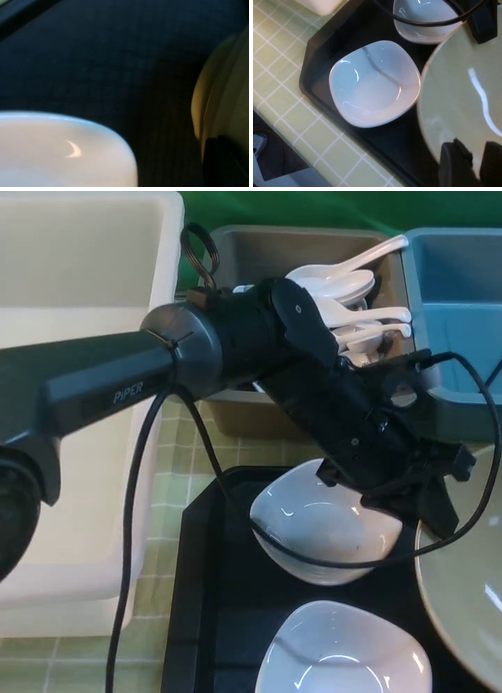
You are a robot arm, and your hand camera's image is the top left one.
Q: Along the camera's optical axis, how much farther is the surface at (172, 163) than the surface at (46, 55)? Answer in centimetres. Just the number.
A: 6.3
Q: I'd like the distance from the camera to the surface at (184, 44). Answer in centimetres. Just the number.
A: 16.8
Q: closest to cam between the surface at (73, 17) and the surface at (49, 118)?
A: surface at (49, 118)
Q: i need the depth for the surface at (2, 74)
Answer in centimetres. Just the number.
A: 10.4
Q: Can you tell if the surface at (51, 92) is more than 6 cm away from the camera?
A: yes
